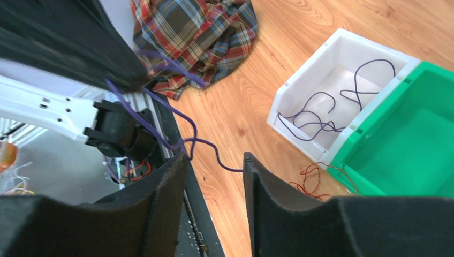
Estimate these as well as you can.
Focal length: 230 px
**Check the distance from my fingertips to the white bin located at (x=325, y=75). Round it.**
approximately 32 centimeters

